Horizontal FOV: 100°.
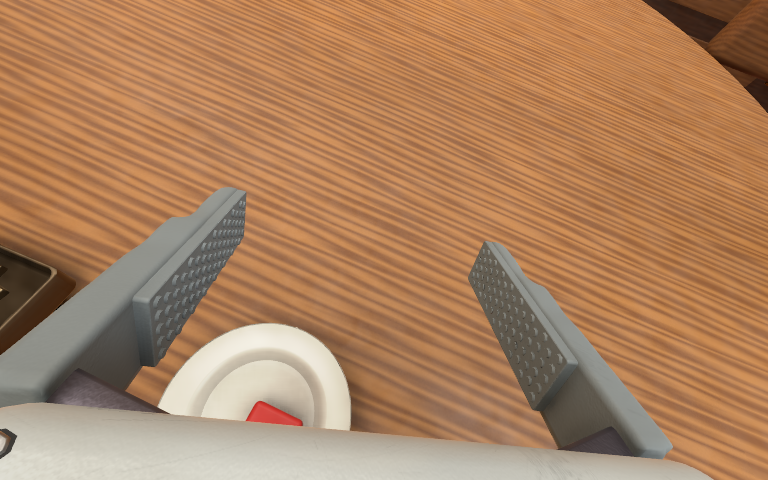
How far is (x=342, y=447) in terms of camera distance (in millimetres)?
42

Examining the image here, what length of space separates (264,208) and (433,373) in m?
0.32

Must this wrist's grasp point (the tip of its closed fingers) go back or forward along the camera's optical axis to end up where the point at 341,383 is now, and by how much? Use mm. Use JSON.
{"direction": "forward", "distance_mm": 192}

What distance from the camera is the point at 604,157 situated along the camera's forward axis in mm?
664

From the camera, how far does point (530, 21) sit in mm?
901

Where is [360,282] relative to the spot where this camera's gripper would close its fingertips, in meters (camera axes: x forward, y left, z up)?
(0.291, 0.024, -0.057)

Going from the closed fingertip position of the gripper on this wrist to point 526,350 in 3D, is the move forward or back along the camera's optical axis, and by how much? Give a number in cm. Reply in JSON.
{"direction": "back", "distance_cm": 3.9}

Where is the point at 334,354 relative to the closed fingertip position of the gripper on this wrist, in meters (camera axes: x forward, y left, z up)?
(0.241, 0.051, -0.136)

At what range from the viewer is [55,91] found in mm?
499

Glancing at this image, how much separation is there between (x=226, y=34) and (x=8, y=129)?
1.236 ft

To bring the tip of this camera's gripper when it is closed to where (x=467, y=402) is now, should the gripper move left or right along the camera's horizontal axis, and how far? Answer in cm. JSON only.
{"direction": "right", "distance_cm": 10.7}

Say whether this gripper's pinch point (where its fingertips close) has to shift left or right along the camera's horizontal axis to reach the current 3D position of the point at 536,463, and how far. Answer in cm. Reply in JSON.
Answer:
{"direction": "right", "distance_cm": 3.0}

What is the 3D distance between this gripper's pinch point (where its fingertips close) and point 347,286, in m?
0.29

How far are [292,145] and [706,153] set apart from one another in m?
0.90

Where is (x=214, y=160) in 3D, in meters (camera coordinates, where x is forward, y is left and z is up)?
(0.490, 0.255, 0.119)

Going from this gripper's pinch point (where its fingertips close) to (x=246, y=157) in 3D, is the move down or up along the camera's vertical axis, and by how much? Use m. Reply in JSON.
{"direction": "up", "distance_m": 0.127}

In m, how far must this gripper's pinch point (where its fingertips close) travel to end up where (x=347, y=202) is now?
0.36

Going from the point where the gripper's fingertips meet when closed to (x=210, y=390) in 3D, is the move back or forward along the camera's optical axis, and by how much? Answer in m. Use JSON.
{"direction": "forward", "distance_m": 0.178}

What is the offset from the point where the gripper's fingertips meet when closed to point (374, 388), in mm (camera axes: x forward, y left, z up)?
(230, 4, -172)

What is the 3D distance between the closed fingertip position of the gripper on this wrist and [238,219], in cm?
5.3
